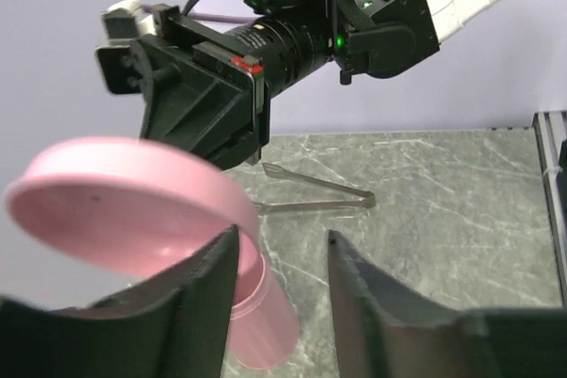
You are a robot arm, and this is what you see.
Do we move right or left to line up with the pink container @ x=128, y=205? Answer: Left
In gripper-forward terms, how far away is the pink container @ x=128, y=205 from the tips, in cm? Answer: 3.2 centimeters
